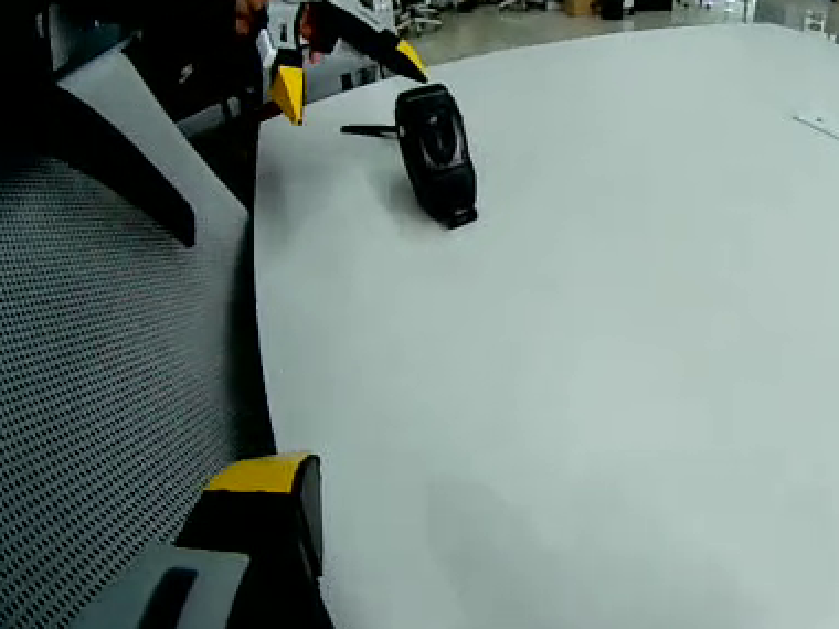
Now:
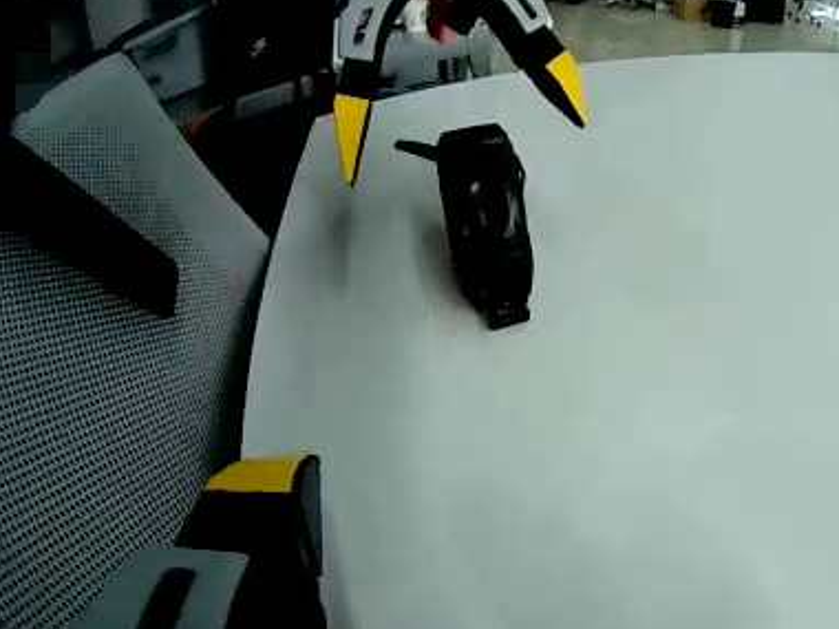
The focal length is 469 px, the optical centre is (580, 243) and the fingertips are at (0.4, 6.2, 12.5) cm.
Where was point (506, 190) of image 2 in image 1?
[453, 123]
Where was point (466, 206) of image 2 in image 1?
[427, 134]
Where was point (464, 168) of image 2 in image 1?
[422, 111]
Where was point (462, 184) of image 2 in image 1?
[423, 119]
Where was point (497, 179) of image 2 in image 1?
[447, 115]
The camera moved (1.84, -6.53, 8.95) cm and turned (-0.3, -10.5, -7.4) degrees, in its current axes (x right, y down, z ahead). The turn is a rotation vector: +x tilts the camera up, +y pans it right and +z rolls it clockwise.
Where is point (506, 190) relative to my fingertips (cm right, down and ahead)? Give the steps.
In image 1: (453, 123)
Lens distortion: too large to triangulate
Depth ≈ 24.5 cm
Right of the camera = (x − centre x) × depth ÷ focal length = (506 − 580) × 24.5 ÷ 469 = -3.9 cm
Down from the camera = (y − centre y) × depth ÷ focal length = (190 − 243) × 24.5 ÷ 469 = -2.8 cm
Offset = (right, down, depth) − fingertips = (-3.9, -2.8, 24.5) − (0.4, 6.2, 12.5) = (-4.3, -9.0, 12.0) cm
Between the fingers? no
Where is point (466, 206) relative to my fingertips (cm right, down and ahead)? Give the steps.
In image 1: (427, 134)
Lens distortion: too large to triangulate
Depth ≈ 24.1 cm
Right of the camera ≈ -6.0 cm
Down from the camera ≈ -2.0 cm
Offset = (right, down, depth) − fingertips = (-6.0, -2.0, 24.1) − (0.4, 6.2, 12.5) = (-6.4, -8.2, 11.6) cm
Between the fingers? no
